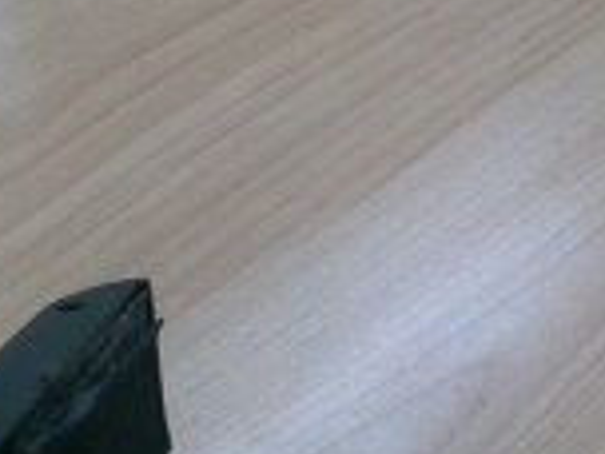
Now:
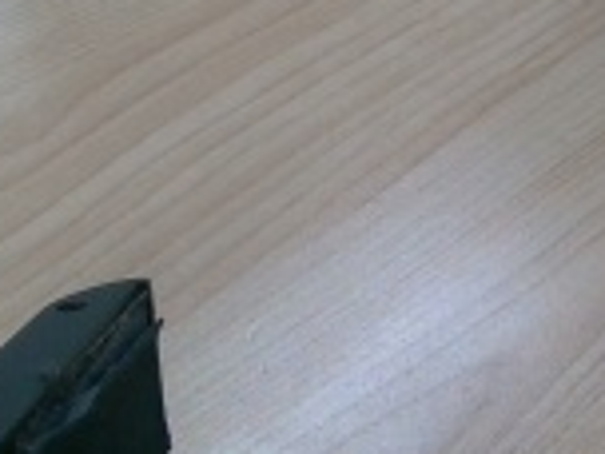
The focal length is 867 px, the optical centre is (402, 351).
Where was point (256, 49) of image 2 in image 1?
[249, 47]
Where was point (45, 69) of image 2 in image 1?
[36, 69]
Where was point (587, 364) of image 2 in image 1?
[582, 363]
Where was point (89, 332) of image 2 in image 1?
on the gripper
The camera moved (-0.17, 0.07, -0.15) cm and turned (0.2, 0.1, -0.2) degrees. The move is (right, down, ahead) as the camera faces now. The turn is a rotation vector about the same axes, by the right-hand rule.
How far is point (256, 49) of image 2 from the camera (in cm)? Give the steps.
Match in image 1: (249, 47)
Lens distortion: small
Corrected for the turn = (249, 47) rotated by (-0.2, -0.1, 0.2) degrees = (249, 50)
Disparity in x = 249 - 256 = -7 px, too small to triangulate
Depth ≈ 24.2 cm
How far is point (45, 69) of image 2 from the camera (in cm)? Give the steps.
Match in image 1: (36, 69)
Lens distortion: small
Corrected for the turn = (36, 69) rotated by (-0.2, -0.1, 0.2) degrees = (36, 71)
Disparity in x = 36 - 45 = -9 px, too small to triangulate
Depth ≈ 23.1 cm
